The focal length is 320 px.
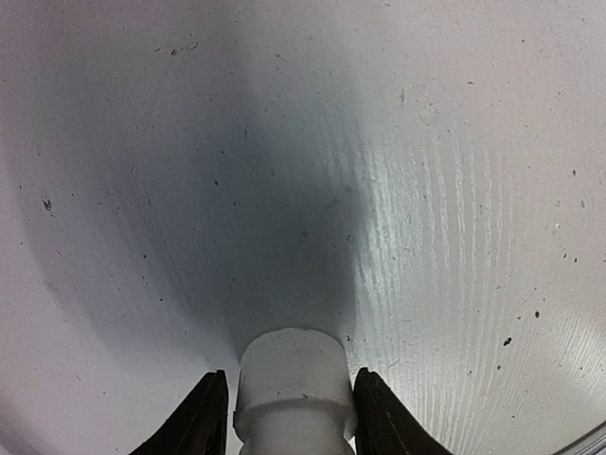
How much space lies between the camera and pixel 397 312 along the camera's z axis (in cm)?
10.0

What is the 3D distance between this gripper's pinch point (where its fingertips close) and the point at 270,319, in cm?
2.3

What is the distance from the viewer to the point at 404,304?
0.325 feet

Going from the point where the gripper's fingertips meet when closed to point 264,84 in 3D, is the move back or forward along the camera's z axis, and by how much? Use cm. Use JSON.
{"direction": "back", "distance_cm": 2.0}

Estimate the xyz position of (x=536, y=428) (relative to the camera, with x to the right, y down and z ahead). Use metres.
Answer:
(0.174, 0.149, 0.153)

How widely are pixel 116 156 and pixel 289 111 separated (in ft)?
0.159

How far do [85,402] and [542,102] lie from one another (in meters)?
0.225

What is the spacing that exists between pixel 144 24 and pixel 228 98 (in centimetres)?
3.1

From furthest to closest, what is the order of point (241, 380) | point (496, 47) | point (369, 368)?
point (369, 368) → point (241, 380) → point (496, 47)

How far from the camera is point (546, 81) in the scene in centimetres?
7.2

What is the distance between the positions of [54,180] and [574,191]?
0.175m

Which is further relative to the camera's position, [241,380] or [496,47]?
[241,380]

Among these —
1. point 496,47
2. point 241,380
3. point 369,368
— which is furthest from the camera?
point 369,368

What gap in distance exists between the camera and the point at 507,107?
7.6 centimetres

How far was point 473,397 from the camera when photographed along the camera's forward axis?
124 mm

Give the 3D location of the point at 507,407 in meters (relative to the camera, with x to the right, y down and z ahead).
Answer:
(0.119, 0.104, 0.133)

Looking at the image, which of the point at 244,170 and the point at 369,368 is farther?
the point at 369,368

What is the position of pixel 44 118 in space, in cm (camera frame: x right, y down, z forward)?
(-7.4, -3.1, 7.2)

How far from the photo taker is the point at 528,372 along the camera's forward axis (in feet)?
0.399

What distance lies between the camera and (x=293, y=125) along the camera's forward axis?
77 millimetres

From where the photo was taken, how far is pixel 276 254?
0.090 m

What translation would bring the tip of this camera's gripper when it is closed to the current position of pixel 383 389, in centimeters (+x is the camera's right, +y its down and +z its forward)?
(2.4, -0.6, -1.5)

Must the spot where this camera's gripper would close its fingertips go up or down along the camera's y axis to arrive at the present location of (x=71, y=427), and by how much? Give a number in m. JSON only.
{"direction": "down", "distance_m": 0.071}

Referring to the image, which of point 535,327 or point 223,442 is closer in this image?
point 223,442

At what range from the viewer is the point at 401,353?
10.8 centimetres

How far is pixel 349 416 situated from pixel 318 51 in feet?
0.314

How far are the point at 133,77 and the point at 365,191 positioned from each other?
68 mm
